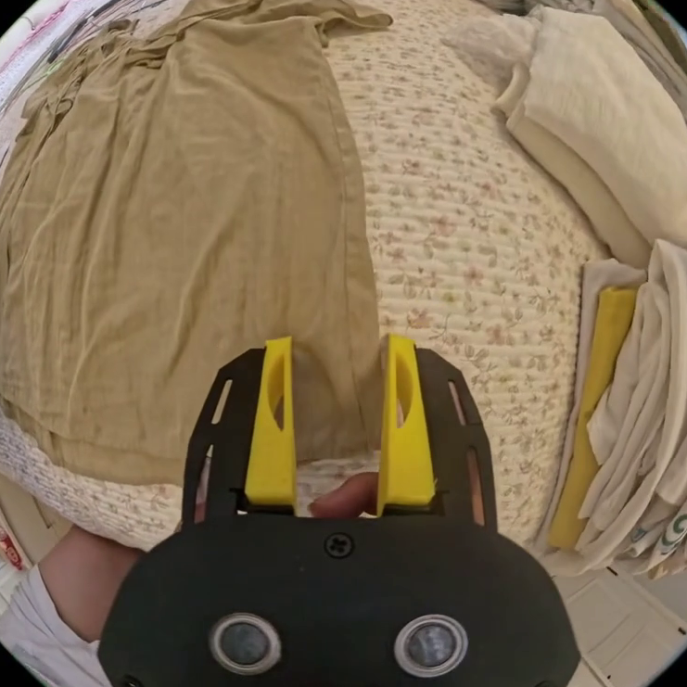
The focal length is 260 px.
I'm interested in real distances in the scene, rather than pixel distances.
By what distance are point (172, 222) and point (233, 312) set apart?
0.102 metres

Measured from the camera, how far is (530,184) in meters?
0.202

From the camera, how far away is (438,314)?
203 mm

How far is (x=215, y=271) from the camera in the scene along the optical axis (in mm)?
188

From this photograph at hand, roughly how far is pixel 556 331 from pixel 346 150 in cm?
26.0

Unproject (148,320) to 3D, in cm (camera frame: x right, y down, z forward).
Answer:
(-16.8, -2.1, 18.7)

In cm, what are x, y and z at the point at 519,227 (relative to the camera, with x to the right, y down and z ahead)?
(16.8, -11.0, 20.2)

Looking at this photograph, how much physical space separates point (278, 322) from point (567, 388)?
0.981 ft

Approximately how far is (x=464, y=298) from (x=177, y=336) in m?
0.239

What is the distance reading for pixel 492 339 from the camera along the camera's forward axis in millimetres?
206

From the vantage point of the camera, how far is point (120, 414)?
187 millimetres

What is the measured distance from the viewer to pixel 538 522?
9.10 inches

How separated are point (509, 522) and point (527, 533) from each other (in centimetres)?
5.7

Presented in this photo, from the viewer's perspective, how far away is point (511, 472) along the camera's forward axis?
21.9cm

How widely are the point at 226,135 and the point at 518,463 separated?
429mm

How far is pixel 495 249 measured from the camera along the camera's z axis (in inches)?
7.95

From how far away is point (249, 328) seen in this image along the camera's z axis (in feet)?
0.627

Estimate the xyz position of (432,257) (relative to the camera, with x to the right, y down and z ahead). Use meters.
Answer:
(0.073, -0.071, 0.201)
